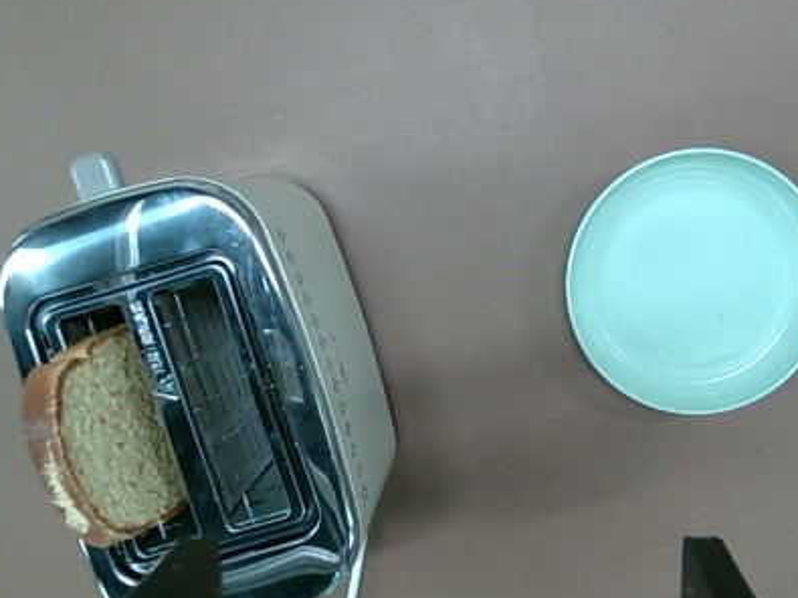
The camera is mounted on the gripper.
Q1. Left or right of the gripper: the bread slice near x=104, y=459?
A1. left

Q2. Check whether the toaster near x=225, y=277 lies right of the TCP. (Y/N)
A2. N

Q3. Depth to the bread slice near x=104, y=459, please. A rough figure will do.
A3. 40 cm

Q4. Which way, up or down in the wrist camera picture, should the jaws move so they point straight at the toaster?
A4. up

